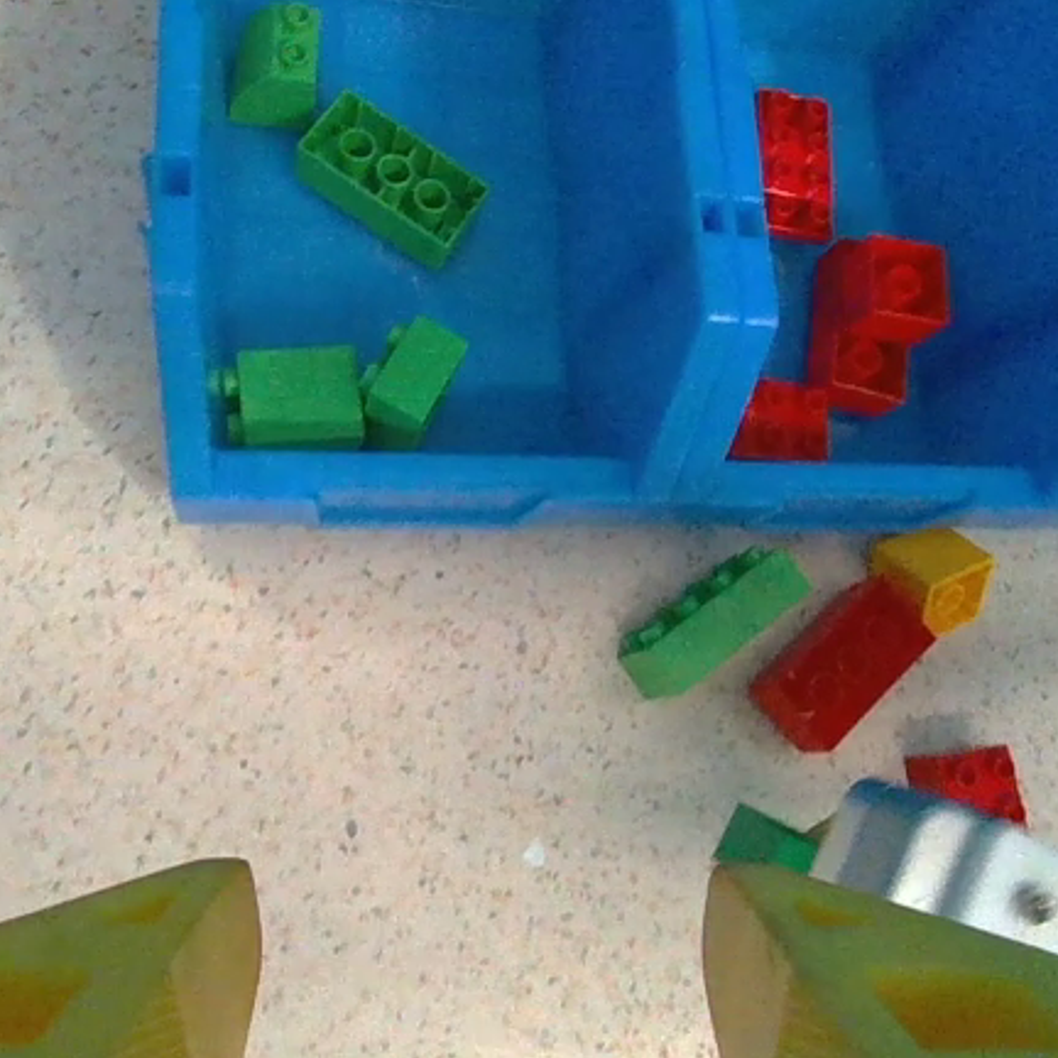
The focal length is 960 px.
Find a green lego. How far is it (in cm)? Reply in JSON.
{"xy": [358, 157], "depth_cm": 35.2}
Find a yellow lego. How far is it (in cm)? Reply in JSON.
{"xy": [941, 569], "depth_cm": 35.1}
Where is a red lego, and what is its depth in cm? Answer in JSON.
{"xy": [860, 647], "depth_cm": 34.1}
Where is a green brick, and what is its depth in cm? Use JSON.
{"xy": [277, 55], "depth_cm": 33.1}
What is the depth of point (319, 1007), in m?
0.30
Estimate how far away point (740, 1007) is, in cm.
8.1
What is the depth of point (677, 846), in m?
0.34
